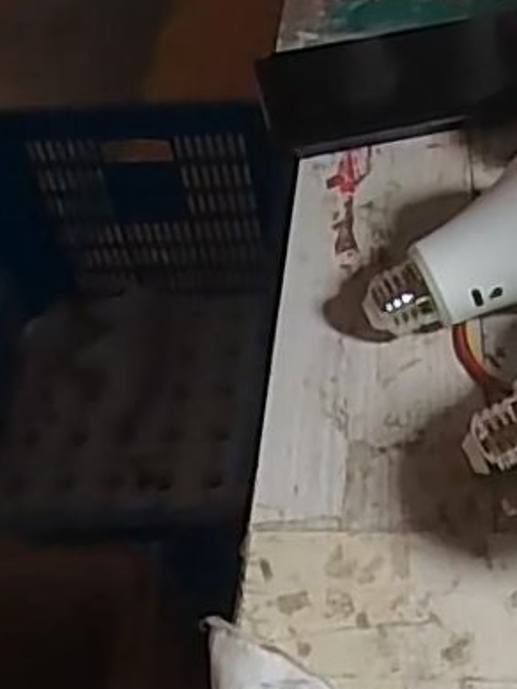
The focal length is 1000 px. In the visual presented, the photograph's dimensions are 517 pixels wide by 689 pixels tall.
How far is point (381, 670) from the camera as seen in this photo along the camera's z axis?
29.6cm

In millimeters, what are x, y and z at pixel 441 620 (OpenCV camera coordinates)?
(56, 85, 304)

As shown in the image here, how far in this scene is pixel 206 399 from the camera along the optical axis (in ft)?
4.358

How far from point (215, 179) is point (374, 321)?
986mm

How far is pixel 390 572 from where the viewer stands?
0.318 meters

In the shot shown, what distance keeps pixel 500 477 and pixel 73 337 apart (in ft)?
3.667

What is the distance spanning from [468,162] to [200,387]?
2.939 ft

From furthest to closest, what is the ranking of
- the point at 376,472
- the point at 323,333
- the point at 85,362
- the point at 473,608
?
the point at 85,362
the point at 323,333
the point at 376,472
the point at 473,608

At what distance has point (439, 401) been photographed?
364 millimetres

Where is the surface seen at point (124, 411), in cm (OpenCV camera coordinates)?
(-17.2, 8.8, 133.2)

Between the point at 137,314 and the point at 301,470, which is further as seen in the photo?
the point at 137,314

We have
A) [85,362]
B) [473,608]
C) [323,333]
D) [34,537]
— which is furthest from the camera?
[85,362]

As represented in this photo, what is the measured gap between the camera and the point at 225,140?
1.297 metres

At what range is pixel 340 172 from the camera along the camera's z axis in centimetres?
46.9

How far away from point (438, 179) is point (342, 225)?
5.3 centimetres

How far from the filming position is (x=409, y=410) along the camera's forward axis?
0.363 meters

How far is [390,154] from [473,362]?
0.466 ft

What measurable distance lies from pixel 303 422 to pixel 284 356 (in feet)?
0.111

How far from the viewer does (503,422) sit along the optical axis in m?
0.328

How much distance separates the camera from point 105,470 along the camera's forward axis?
1198mm

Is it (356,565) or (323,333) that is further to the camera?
(323,333)

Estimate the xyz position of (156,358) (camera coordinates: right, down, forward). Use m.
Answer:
(-0.134, 0.019, 1.367)

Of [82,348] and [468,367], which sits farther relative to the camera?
[82,348]
